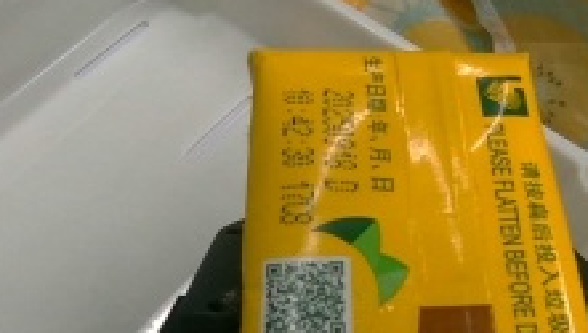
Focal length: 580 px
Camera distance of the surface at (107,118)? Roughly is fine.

Somewhere near 8 in.

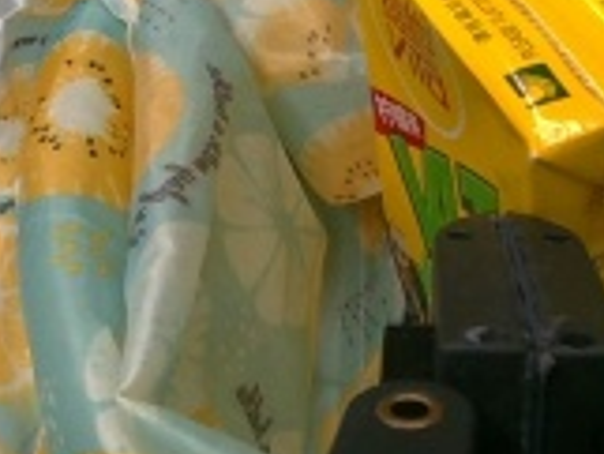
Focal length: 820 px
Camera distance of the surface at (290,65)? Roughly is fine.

Somewhere near 7 in.

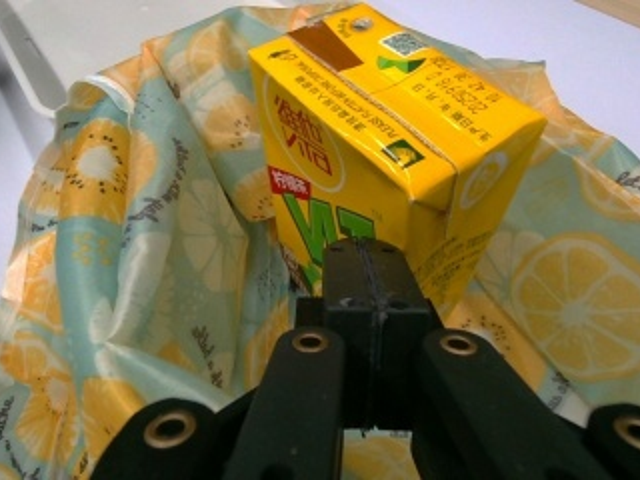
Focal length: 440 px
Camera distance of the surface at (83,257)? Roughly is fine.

Somewhere near 4 in.

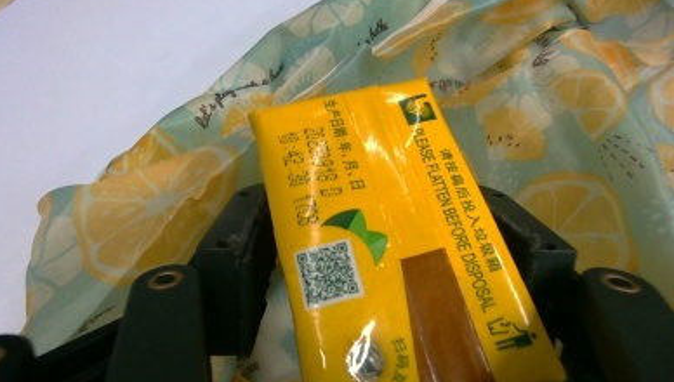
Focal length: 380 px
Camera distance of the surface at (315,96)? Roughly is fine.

Somewhere near 5 in.

